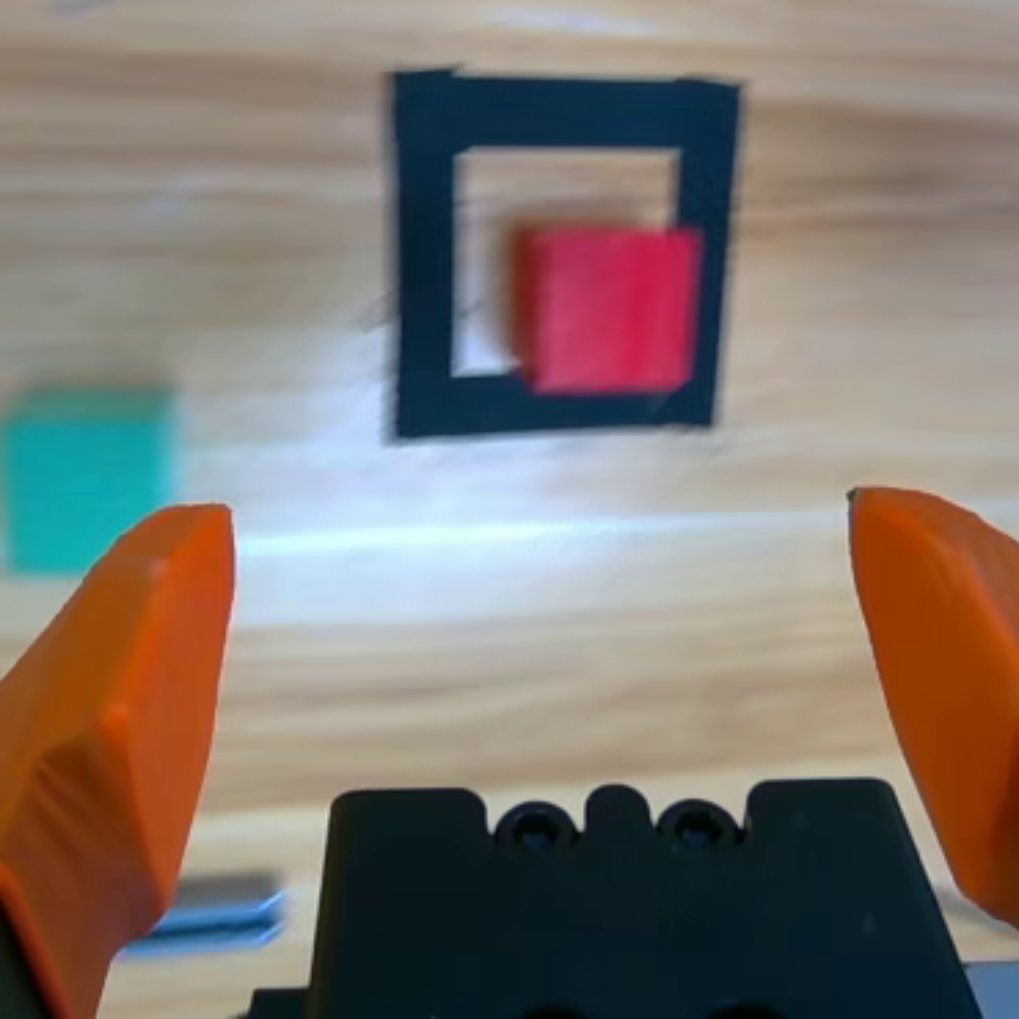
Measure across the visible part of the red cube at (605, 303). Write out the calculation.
Physical size ≈ 4.3 cm
Endpoints: (605, 224), (605, 392)
Size in pixels = 392 - 224 = 168 px
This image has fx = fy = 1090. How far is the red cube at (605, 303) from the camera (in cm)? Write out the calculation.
Depth = focal length · physical size / size in pixels = 1090 · 4.3 / 168 = 27.9 cm
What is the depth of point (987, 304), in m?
0.341
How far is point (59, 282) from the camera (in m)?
0.289
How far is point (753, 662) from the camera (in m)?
0.360
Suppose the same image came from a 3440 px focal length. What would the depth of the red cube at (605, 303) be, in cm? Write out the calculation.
Depth = focal length · physical size / size in pixels = 3440 · 4.3 / 168 = 88.0 cm
